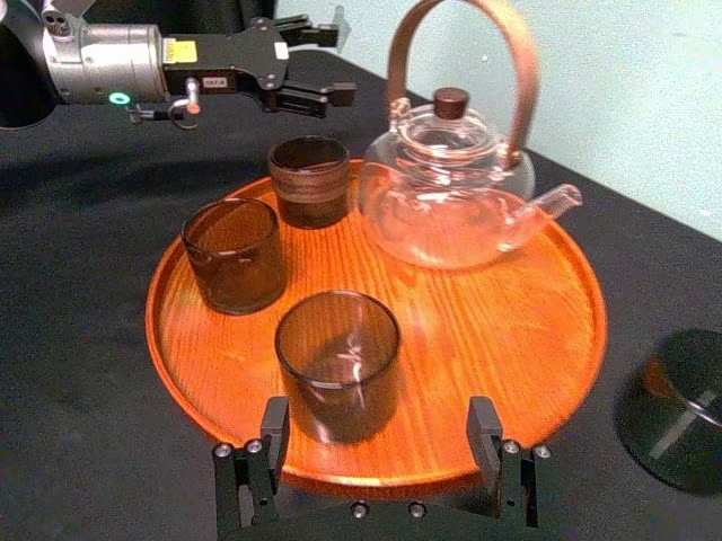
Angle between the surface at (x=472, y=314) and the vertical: 89°
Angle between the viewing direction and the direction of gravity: 49°
